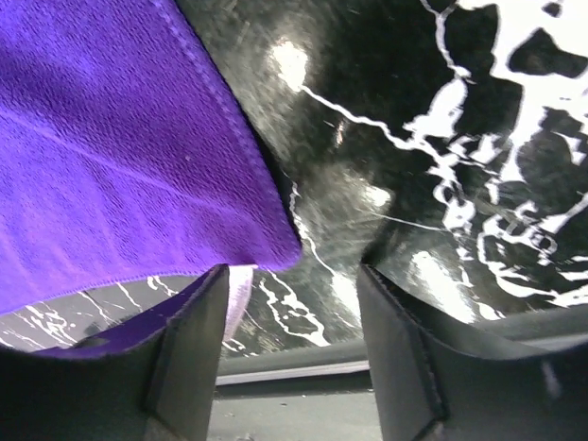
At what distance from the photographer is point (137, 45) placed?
11.7 cm

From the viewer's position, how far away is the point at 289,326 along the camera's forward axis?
19.3 centimetres

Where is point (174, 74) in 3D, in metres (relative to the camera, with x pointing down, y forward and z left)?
(-0.047, 0.119, 0.038)

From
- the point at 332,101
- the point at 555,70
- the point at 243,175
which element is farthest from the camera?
the point at 243,175

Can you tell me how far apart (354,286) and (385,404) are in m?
0.062

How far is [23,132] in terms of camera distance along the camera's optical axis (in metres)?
0.161

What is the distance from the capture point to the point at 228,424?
1.012ft

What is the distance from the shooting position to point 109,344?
0.073 m

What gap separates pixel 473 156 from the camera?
0.109 metres

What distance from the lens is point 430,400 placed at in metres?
0.067

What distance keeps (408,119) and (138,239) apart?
0.136 metres

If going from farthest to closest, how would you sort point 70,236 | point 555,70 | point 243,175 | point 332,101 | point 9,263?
point 9,263
point 70,236
point 243,175
point 332,101
point 555,70

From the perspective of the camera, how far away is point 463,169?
11.2 cm

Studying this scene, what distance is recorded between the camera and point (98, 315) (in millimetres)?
258

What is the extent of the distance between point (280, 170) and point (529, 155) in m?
0.078

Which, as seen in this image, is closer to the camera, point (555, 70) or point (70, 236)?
point (555, 70)

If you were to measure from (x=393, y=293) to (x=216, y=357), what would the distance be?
0.062 meters

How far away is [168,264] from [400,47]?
0.141 meters

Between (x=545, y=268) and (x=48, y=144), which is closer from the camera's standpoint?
(x=545, y=268)

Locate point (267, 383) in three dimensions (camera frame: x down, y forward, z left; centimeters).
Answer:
(11.3, 25.4, 1.9)

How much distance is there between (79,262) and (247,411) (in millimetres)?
164

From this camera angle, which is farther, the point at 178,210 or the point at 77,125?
the point at 178,210

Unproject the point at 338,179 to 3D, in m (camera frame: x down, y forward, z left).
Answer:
(-0.014, 0.128, -0.016)
